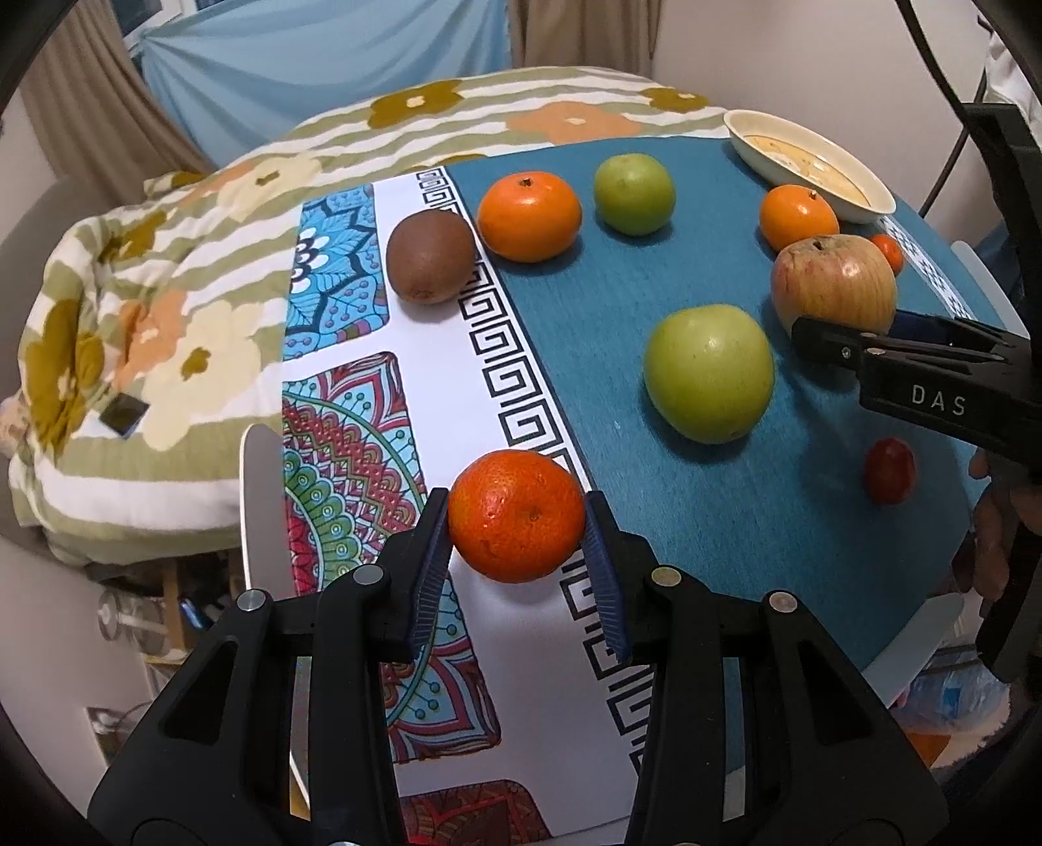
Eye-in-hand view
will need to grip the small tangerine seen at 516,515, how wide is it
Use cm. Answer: Around 3.6 centimeters.
